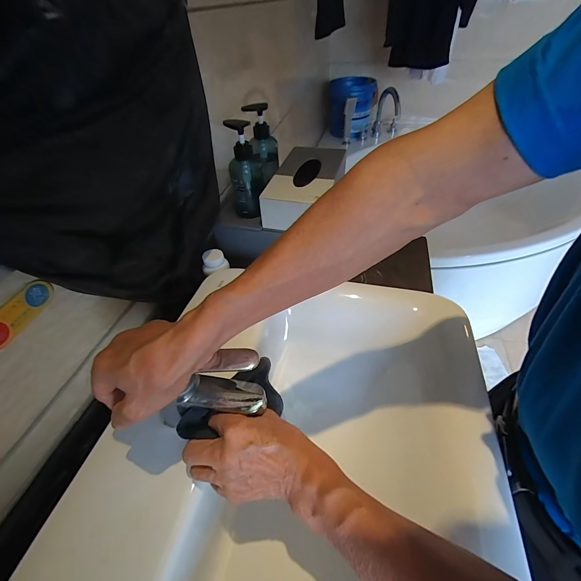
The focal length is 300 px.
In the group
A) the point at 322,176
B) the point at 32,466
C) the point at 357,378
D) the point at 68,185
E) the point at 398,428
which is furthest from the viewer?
the point at 322,176

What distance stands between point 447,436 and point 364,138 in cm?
173.6

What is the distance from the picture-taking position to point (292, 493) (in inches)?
10.54

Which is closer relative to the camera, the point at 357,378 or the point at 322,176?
the point at 357,378

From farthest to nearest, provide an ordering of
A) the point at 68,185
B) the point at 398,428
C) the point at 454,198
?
1. the point at 398,428
2. the point at 68,185
3. the point at 454,198

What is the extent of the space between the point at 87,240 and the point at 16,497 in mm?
268

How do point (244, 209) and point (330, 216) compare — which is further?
point (244, 209)

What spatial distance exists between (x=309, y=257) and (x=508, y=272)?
1.10m

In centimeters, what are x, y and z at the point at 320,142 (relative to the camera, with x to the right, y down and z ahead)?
(19.6, -95.5, 192.1)

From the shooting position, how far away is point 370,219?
21.8 centimetres

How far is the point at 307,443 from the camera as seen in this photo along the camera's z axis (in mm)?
289

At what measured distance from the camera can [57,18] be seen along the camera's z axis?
0.681 feet

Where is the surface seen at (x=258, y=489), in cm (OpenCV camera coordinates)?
(-3.0, 18.5, 27.7)

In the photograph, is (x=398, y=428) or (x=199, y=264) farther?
(x=199, y=264)

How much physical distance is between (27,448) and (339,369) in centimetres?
40.3

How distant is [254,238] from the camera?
0.59 m

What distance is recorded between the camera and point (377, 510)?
0.24 m

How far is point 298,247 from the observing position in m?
0.23

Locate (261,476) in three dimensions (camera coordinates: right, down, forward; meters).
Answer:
(-0.026, 0.171, 0.274)

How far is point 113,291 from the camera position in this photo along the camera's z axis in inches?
13.32

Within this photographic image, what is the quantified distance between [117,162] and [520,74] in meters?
0.33

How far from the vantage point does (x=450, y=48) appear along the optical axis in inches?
45.16

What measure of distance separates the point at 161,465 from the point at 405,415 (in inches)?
12.09
